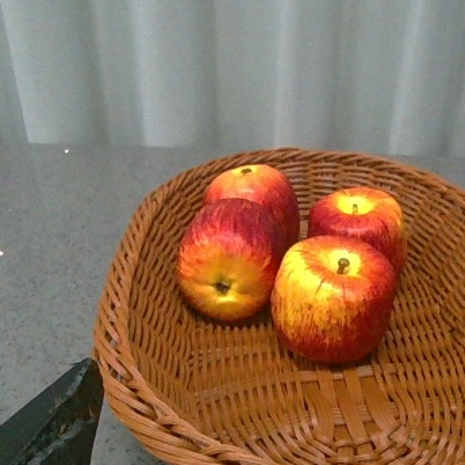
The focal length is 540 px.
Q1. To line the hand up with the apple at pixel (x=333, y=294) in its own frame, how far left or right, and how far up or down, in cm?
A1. The sideways and vertical offset from the gripper's axis to the apple at pixel (x=333, y=294) is 2.3 cm to the right and 8.6 cm down.

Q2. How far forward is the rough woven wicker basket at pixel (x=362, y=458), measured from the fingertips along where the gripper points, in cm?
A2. The rough woven wicker basket at pixel (x=362, y=458): 9.2 cm.

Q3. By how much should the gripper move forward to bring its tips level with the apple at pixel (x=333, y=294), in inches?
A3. Approx. 6.0 in.

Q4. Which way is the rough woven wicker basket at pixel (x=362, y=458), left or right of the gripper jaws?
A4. Going by the photo, right.

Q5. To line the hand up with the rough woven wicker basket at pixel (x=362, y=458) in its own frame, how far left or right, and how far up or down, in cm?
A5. The sideways and vertical offset from the gripper's axis to the rough woven wicker basket at pixel (x=362, y=458) is 3.4 cm to the right and 13.9 cm down.

